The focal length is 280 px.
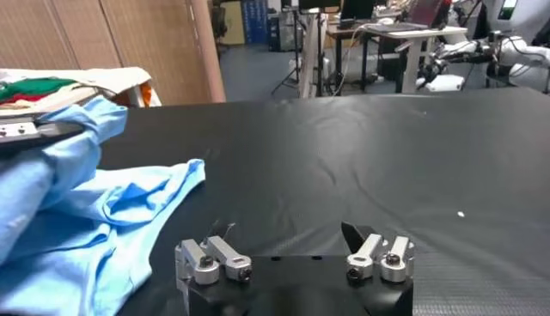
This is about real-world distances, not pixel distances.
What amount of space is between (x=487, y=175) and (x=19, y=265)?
19.00 inches

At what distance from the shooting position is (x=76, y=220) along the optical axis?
0.935 ft

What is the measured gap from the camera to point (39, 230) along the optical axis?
0.27 meters

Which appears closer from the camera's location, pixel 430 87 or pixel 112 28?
pixel 112 28

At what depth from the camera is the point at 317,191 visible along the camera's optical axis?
32.9 cm

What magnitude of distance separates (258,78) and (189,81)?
7.219 feet

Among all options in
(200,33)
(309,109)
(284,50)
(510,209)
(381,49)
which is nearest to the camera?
(510,209)

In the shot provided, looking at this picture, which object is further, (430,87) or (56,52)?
(430,87)

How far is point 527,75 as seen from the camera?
4.724 feet

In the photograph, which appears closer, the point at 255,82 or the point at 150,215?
the point at 150,215

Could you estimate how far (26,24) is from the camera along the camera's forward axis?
69.96 inches

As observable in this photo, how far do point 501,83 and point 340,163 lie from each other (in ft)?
5.97

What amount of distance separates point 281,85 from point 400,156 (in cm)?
340.3

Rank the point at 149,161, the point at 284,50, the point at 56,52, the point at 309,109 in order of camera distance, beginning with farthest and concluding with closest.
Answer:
1. the point at 284,50
2. the point at 56,52
3. the point at 309,109
4. the point at 149,161

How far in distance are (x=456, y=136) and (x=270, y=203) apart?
303 mm

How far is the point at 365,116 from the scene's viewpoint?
503mm

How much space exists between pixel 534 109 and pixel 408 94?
200 mm

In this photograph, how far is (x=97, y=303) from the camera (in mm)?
215

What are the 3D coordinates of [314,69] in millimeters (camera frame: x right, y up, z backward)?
(292, 714, -2147)

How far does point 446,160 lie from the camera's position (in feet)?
1.19

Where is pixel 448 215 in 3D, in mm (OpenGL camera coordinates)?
(170, -52, -278)

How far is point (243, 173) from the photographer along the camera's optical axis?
0.38 m

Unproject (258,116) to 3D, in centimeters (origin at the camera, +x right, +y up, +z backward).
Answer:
(-3.6, 9.0, -54.9)
